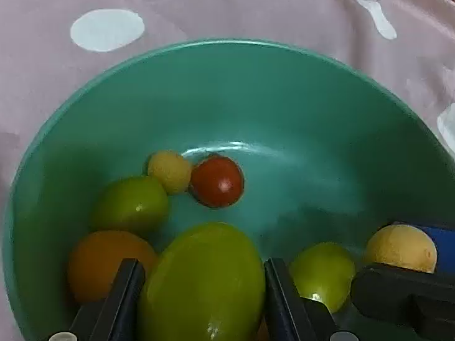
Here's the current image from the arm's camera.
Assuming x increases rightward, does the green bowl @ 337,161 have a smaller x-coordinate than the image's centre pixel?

no

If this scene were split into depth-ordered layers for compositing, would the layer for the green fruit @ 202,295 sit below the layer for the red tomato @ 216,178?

no

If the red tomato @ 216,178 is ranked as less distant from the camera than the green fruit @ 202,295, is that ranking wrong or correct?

wrong

